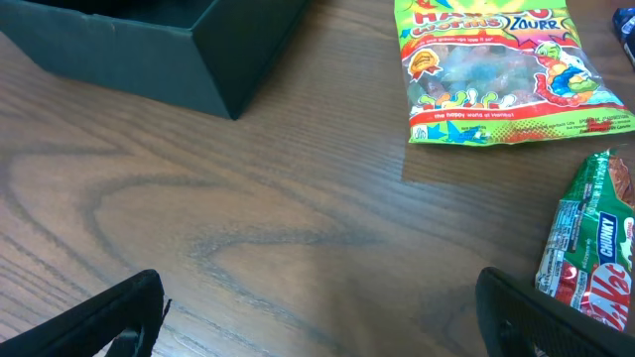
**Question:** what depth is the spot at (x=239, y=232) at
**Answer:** 20.4 centimeters

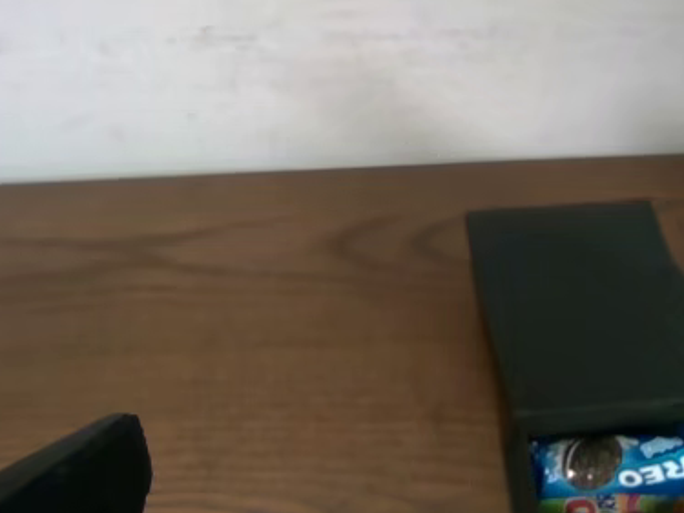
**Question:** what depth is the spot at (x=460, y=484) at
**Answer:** 47.5 centimeters

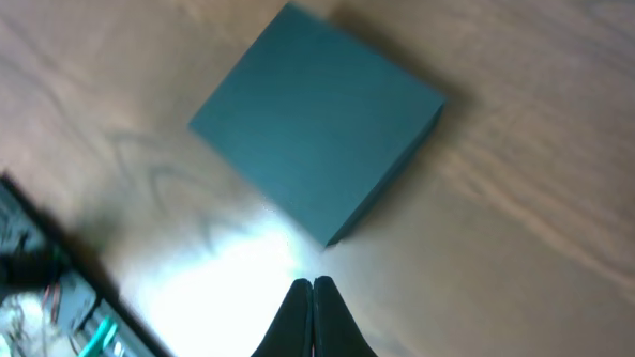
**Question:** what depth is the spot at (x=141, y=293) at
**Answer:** 46.7 centimeters

